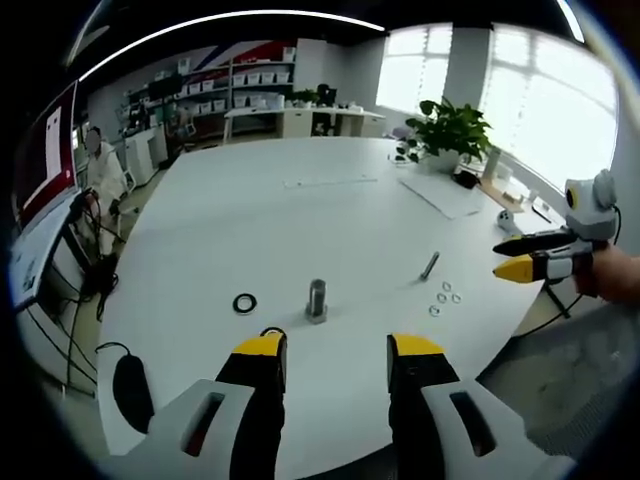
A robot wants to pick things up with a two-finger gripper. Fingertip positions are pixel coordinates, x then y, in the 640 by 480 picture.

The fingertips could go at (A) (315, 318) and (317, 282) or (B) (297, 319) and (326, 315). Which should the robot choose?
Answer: A

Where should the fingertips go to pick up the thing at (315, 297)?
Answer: [[293, 304], [340, 297]]

